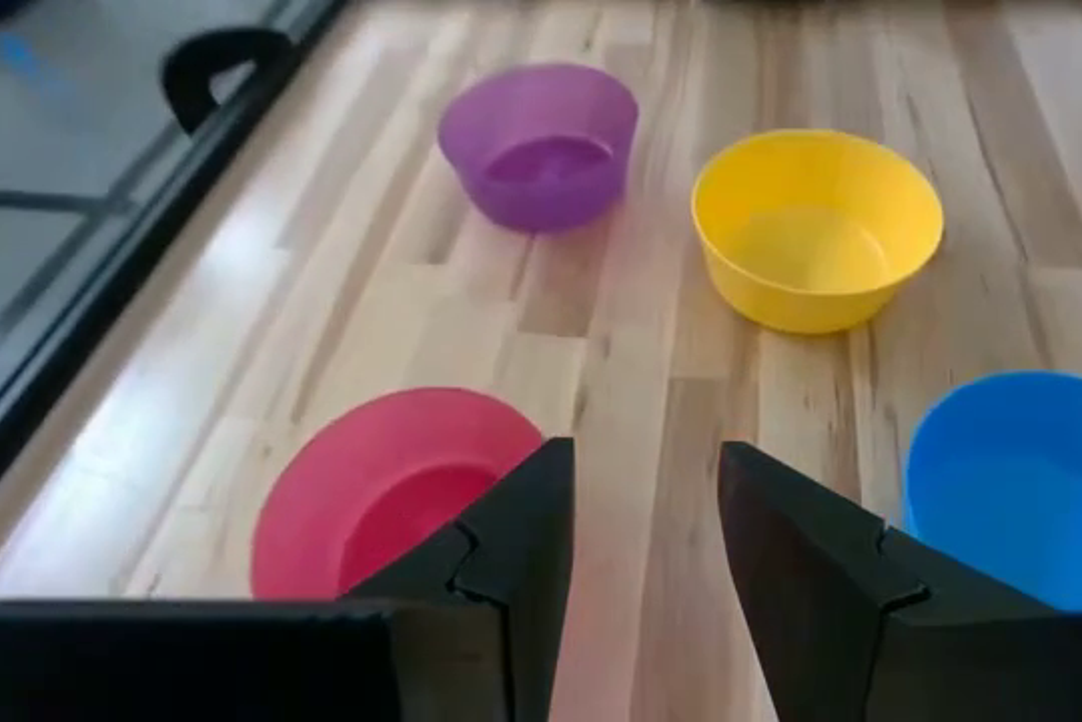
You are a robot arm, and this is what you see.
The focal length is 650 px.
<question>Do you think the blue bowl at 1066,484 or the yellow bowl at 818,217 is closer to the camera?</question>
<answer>the blue bowl</answer>
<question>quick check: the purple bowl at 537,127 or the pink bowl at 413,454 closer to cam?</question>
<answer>the pink bowl</answer>
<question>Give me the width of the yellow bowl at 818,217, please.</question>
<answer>115 mm</answer>
